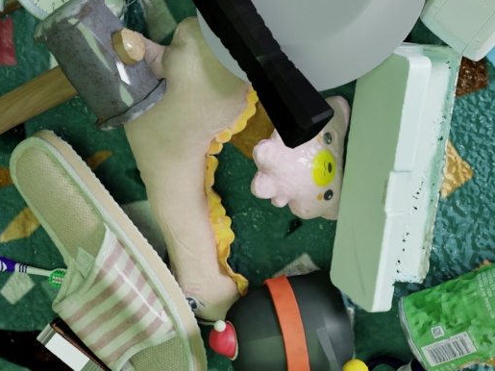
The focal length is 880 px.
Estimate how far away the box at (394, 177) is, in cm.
68.5
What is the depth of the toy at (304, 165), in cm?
70.1
